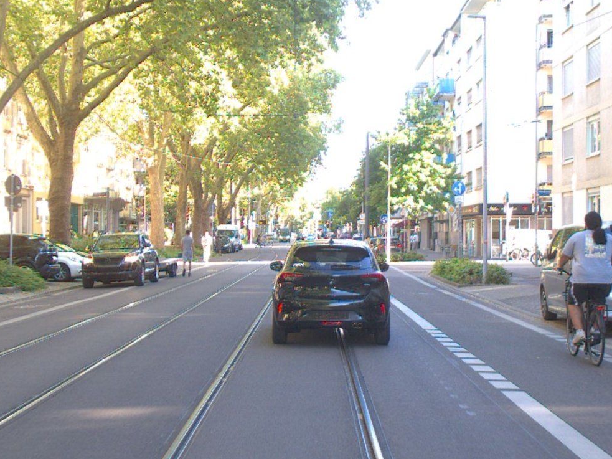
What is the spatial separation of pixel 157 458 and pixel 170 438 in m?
0.69

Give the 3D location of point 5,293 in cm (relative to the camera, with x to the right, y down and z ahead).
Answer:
(-848, 171, 2867)

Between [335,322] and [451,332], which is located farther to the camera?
[451,332]

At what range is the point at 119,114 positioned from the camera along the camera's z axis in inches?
2293

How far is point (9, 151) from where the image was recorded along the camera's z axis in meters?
70.2

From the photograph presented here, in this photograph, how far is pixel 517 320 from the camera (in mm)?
19930

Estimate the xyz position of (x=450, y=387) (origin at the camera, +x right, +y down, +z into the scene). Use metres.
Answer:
(1.50, 1.56, 10.37)

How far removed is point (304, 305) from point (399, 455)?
262 inches

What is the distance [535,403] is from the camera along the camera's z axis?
9.45 meters

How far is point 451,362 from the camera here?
12450 millimetres

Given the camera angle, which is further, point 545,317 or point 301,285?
point 545,317

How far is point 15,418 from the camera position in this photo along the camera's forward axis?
8.48 metres

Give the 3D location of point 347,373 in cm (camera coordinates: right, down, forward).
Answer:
(47, 156, 1142)

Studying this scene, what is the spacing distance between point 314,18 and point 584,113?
13819mm

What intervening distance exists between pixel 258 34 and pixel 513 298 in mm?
12721

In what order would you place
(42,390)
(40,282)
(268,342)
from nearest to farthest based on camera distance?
(42,390)
(268,342)
(40,282)

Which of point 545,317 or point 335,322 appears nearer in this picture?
point 335,322

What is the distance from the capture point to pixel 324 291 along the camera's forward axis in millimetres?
13636

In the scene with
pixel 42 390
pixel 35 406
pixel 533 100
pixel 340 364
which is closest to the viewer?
pixel 35 406

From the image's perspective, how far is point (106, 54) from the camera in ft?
148

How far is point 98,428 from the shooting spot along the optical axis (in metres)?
8.12

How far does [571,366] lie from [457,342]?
8.87 feet

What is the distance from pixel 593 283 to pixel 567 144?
3254 centimetres
